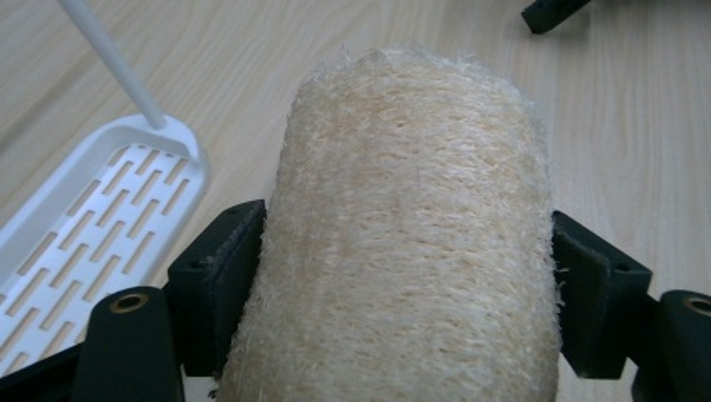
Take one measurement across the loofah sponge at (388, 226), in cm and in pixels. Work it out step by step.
Real size ≈ 5.9 cm
Edge pixels: (267, 226), (550, 226)
Size in pixels = 550 - 267 = 283 px
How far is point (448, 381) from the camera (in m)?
0.052
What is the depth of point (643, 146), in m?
0.204
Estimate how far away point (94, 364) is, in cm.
5.1
